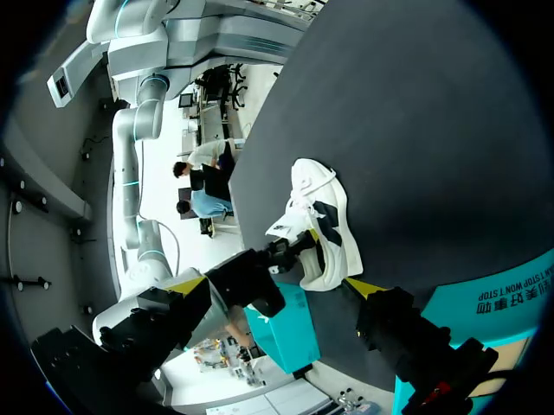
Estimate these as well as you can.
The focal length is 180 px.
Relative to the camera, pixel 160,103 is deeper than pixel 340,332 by 64 millimetres.
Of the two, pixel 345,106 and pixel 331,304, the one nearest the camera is pixel 345,106.
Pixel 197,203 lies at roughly 2237 millimetres from the camera.
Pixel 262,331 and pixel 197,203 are 1884 millimetres apart.
